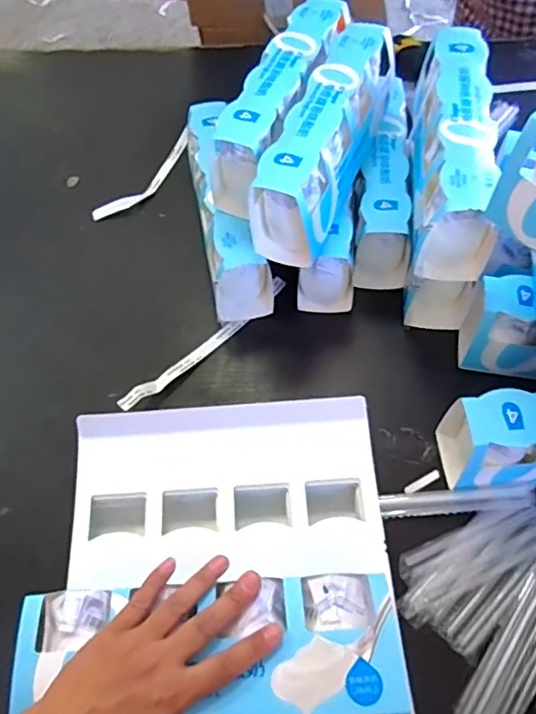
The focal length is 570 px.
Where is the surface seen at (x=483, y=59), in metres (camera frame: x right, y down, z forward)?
(0.222, -0.307, 0.587)

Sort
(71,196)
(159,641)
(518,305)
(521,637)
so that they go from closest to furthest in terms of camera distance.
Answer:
(159,641), (521,637), (518,305), (71,196)

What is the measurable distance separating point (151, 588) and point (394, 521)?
23.8 centimetres

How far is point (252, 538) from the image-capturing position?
0.49 meters

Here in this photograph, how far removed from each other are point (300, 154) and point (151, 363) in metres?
0.28

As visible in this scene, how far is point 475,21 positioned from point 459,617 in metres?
1.08

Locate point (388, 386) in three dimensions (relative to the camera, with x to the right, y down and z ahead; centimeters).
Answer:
(13.0, 3.2, 61.6)

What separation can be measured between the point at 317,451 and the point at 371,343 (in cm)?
17.4

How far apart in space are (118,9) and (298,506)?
246.3 cm

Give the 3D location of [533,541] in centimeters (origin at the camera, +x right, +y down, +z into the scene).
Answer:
(24.5, 17.1, 52.7)

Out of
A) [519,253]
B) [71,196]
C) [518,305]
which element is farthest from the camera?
[71,196]

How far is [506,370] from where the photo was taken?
0.60 m

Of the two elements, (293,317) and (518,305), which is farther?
(293,317)

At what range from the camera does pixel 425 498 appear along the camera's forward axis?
0.54 metres

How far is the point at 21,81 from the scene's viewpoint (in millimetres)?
882

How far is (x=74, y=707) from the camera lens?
351mm

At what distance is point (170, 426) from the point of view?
52.5cm

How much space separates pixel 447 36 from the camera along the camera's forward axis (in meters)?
0.60

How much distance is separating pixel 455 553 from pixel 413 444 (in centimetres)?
11.2

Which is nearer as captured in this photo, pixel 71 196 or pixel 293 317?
pixel 293 317

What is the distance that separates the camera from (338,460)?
1.704 ft

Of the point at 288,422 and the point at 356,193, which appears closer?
the point at 288,422

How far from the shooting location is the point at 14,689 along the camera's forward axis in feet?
1.26
